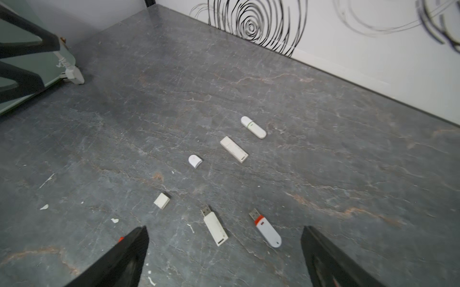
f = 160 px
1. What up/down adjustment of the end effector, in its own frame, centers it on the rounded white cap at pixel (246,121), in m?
0.02 metres down
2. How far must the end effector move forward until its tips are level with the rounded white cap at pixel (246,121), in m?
Approx. 0.25 metres
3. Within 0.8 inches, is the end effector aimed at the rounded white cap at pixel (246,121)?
No
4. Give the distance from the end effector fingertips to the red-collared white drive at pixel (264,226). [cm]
Approx. 16 centimetres
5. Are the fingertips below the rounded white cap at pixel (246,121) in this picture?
Yes
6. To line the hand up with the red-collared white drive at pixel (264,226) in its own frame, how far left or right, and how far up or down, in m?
0.06 metres right, 0.12 metres down
